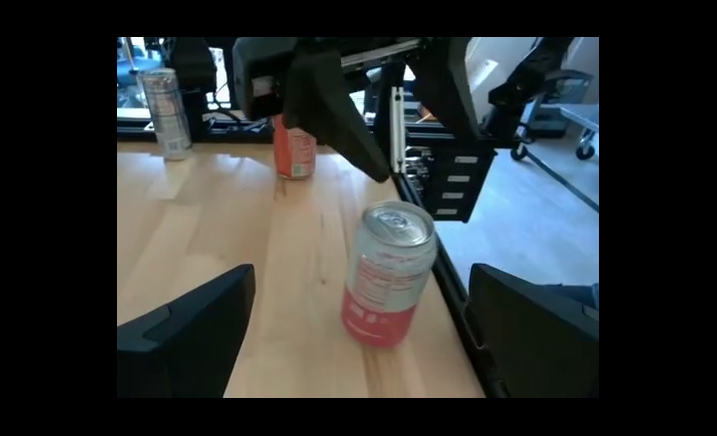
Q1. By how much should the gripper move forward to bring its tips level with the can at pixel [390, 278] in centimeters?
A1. ~10.5 centimetres

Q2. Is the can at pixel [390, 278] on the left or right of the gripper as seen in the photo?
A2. Right

